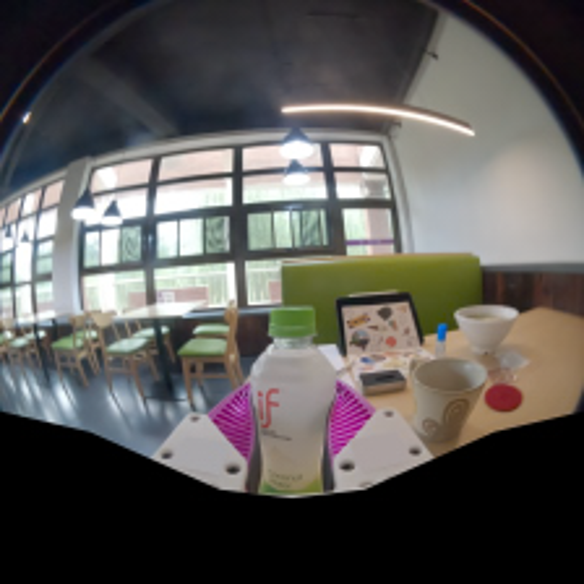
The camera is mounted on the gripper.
(1) distance camera the spot at 361,376
[A] 2.9 ft
[B] 1.3 ft
[C] 0.6 ft
Solution: B
(2) How far is the spot at 199,280 from where the picture was taken?
[A] 9.8 ft
[B] 5.4 ft
Solution: A
(3) How far off is the spot at 108,264 from the spot at 361,376?
[A] 12.2 ft
[B] 5.6 ft
[C] 26.5 ft
Solution: A
(4) Depth-wise, the spot at 126,421 or the spot at 408,225: which comes first?
[A] the spot at 408,225
[B] the spot at 126,421
Solution: B
(5) If you measured from the camera, would the spot at 108,264 or the spot at 452,272 be closer?
[A] the spot at 452,272
[B] the spot at 108,264
Solution: A
(6) In this picture, how far from the camera is the spot at 123,277?
[A] 8.9 ft
[B] 5.8 ft
Solution: A
